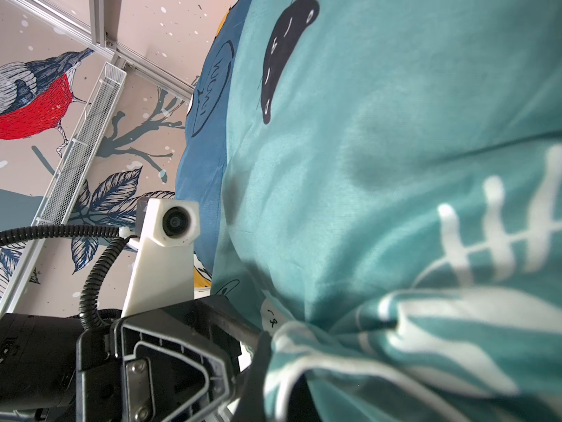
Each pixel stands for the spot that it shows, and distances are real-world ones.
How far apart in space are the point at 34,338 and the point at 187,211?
126 mm

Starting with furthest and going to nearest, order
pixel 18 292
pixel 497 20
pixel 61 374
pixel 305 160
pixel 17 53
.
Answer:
pixel 17 53 > pixel 18 292 > pixel 61 374 > pixel 305 160 > pixel 497 20

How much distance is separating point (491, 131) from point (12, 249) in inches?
35.16

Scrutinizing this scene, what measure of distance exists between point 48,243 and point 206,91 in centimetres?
59.9

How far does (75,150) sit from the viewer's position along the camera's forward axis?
63.6 cm

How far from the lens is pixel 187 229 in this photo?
0.167m

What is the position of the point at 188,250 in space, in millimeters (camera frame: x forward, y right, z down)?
(174, -69, 28)

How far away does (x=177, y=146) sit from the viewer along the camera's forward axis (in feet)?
2.667

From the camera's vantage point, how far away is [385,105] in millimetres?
76

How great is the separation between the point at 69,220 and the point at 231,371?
78.0 centimetres

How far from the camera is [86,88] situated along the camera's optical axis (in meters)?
0.682

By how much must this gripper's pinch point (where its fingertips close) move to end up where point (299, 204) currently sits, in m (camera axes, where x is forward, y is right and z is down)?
(0.016, 0.011, -0.053)

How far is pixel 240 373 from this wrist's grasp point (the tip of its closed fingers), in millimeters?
31

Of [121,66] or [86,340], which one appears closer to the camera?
[86,340]

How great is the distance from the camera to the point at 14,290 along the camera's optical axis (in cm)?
55.2

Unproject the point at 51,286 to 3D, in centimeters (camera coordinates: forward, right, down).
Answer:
(61.0, -61.1, 18.5)

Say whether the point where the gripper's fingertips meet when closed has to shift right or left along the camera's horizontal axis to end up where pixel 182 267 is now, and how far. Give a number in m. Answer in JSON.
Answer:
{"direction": "left", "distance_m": 0.071}

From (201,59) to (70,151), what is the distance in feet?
1.461

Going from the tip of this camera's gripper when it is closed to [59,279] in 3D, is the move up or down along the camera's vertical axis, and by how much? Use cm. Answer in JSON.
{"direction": "down", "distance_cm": 12.1}

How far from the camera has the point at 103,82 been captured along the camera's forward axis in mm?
667

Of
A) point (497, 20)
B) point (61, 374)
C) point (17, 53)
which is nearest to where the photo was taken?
point (497, 20)

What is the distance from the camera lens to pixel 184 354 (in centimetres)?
11.0

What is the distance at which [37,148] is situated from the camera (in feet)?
2.010

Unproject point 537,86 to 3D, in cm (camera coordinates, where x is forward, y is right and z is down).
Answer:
(5.6, 5.9, -2.7)

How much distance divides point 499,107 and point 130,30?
35.28 inches

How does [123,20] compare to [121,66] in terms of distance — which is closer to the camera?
[123,20]
